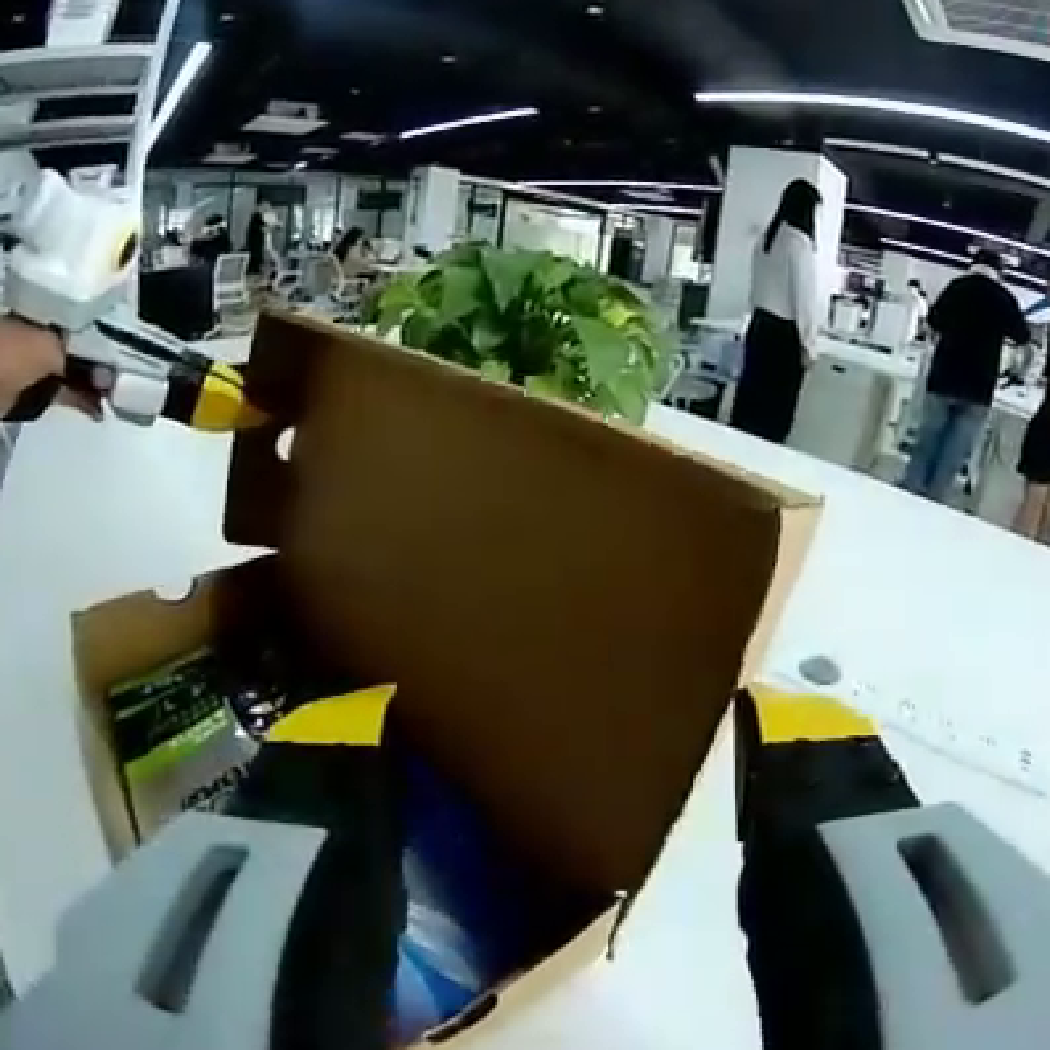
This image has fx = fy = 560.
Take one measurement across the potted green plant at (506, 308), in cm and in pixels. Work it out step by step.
Real size ~ 33.2 cm
Edge pixels: (412, 275), (668, 367)
Apparent size = sqrt((668 - 412)**2 + (367 - 275)**2) = 272 px
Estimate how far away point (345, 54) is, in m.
3.490
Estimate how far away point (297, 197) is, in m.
5.547
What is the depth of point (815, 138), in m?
4.330
